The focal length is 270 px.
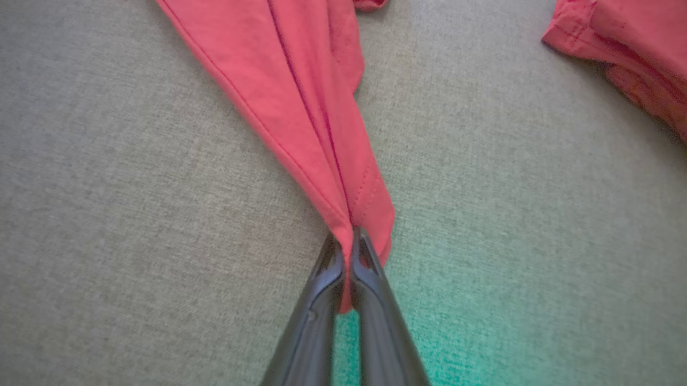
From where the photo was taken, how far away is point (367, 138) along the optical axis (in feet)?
0.37

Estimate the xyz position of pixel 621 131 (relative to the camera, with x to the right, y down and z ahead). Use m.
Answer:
(0.166, -0.050, 0.151)

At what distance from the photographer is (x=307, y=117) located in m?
0.11

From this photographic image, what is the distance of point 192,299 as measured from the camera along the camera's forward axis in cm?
9.3

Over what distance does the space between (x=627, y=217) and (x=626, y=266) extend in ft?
0.09

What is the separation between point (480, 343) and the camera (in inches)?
3.92

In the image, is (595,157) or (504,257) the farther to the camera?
(595,157)

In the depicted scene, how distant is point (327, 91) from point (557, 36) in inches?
6.23

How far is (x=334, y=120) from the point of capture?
0.11 m

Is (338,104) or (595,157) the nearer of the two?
(338,104)

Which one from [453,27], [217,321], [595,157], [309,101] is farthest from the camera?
[453,27]

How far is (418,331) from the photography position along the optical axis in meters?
0.10

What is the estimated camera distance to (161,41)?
0.413ft

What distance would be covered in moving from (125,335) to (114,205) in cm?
4.8

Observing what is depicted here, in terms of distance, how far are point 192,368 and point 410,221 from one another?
0.315ft

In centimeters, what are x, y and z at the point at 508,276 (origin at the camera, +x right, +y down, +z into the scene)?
(6.8, 2.6, 10.8)

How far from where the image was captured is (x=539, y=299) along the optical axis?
0.350 feet

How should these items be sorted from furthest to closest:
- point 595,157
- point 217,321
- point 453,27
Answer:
point 453,27 > point 595,157 > point 217,321

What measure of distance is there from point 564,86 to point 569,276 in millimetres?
122

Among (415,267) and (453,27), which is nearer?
(415,267)

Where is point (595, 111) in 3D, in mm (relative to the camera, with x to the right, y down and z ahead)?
(153, -63, 154)

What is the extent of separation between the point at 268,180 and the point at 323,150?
1.01 inches

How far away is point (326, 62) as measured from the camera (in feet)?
0.39
